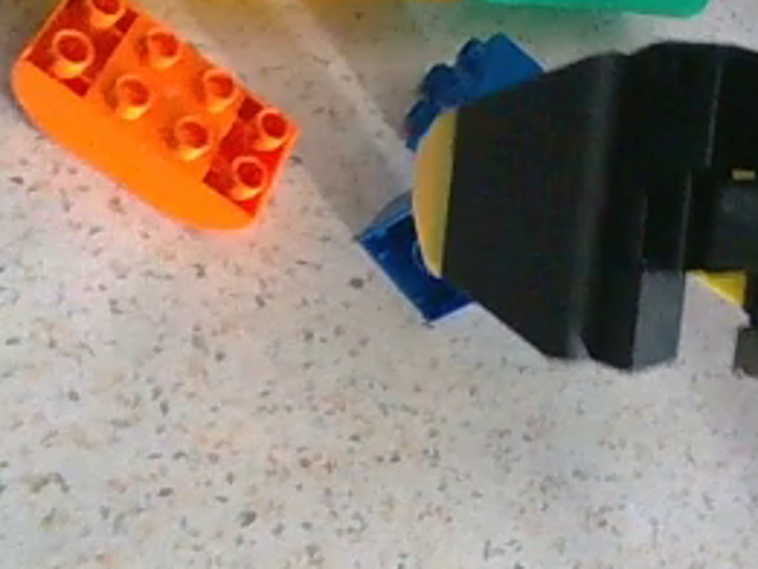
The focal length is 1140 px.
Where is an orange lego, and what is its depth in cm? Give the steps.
Position in the image: (111, 82)
Edge pixels: (42, 31), (265, 199)
Size in the image = √((265 − 42)² + (199 − 31)²) = 279 px
Real size ≈ 6.1 cm
Distance = focal length × real size ÷ size in the image = 1140 × 6.1 ÷ 279 = 24.9 cm
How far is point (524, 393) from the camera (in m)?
0.326
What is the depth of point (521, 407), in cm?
32.3
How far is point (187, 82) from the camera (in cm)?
26.6
